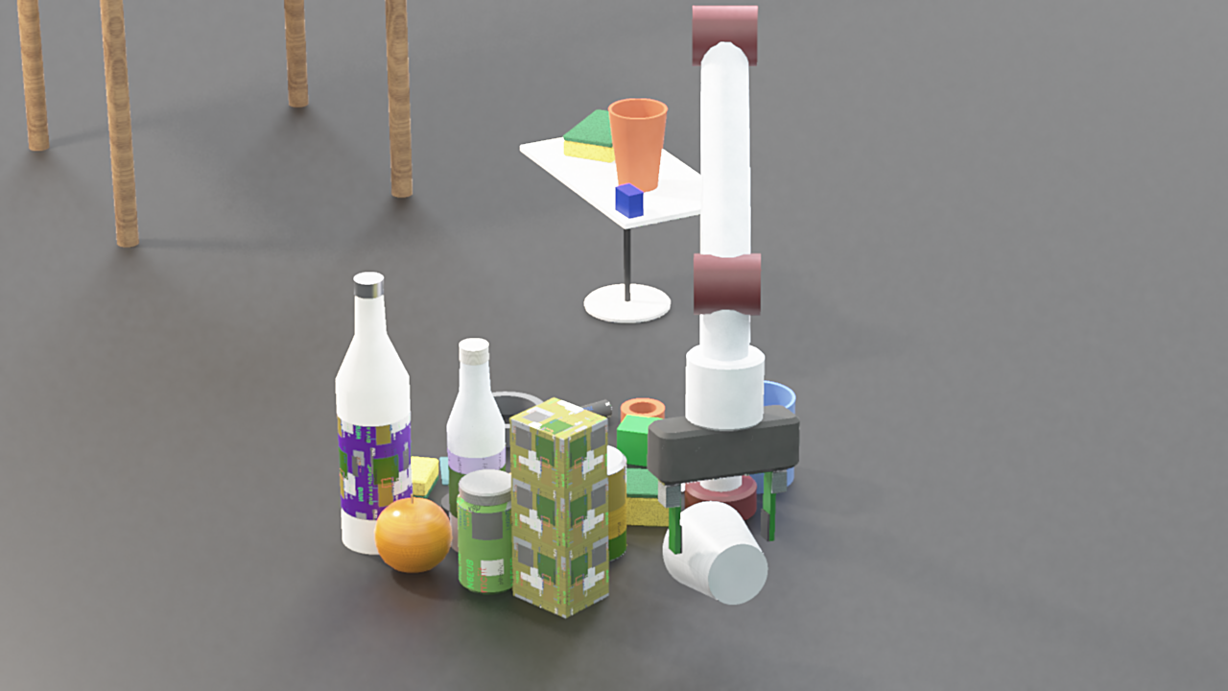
Question: For this image, is the surface at (630, 475) less than 2 m away from the camera?
Answer: No.

Question: What is the depth value of the jar at (485, 532)?
Answer: 3.54 m.

Question: What's the spatial distance between the cup at (638, 141) and the jar at (485, 532)?
Answer: 0.71 m.

Question: How far back from the lens is the surface at (511, 484)?
Answer: 3.52 m.

Question: the surface at (493, 579) further from lens than the surface at (649, 187)
Answer: No.

Question: How far is the bottle at (371, 420) from the surface at (366, 522)?
Answer: 0.12 m.

